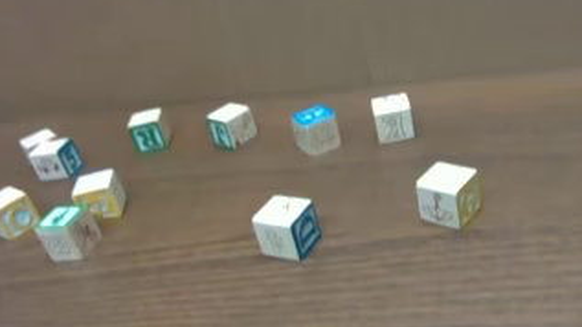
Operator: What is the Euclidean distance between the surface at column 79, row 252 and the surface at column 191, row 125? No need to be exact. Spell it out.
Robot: twenty-two centimetres
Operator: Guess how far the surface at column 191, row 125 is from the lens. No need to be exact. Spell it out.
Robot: sixty-five centimetres
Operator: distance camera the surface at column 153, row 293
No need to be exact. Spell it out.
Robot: forty centimetres
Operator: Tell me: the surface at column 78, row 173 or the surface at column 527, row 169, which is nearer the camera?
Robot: the surface at column 527, row 169
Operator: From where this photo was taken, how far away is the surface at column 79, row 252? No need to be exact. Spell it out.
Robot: forty-six centimetres
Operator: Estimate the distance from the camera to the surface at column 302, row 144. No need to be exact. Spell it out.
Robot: fifty-two centimetres
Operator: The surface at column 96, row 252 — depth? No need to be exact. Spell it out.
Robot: forty-six centimetres
